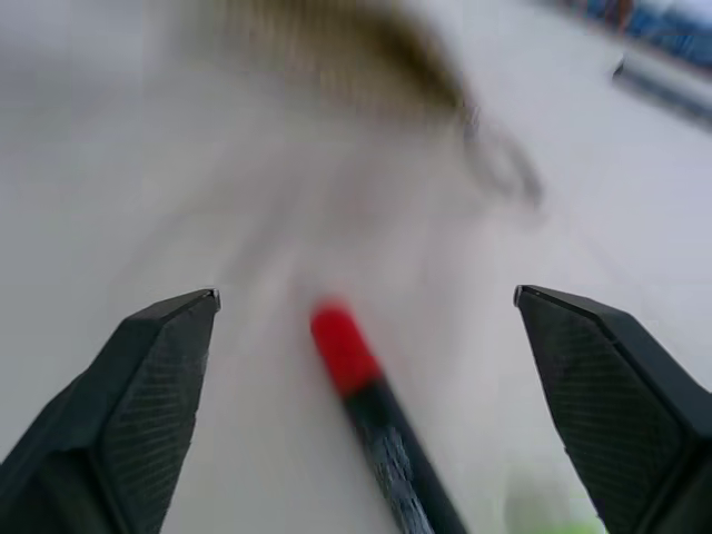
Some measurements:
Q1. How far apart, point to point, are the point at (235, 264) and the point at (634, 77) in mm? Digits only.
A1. 408

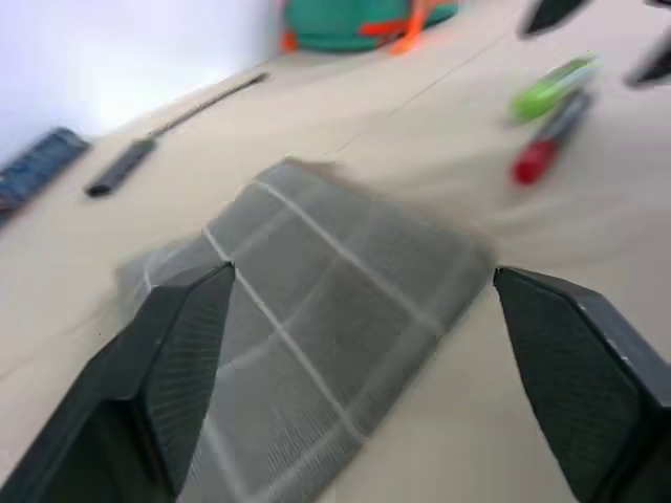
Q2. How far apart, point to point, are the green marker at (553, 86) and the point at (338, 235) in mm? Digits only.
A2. 228

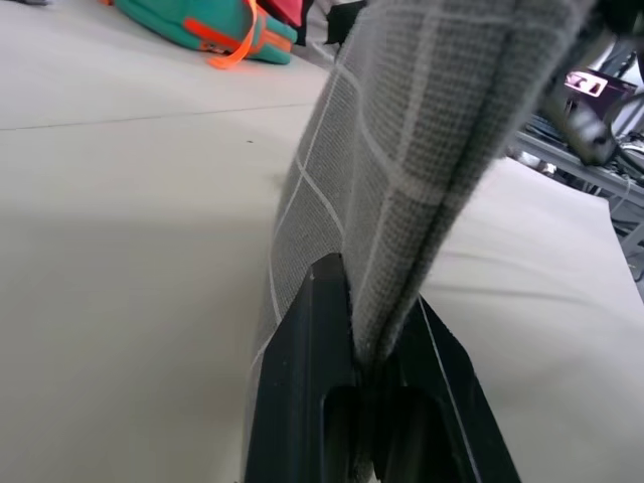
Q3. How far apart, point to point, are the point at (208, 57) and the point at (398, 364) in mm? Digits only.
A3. 549

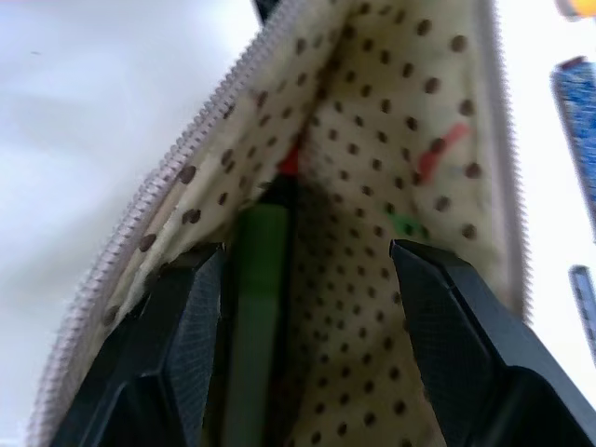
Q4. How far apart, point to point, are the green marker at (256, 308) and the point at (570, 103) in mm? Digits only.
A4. 470

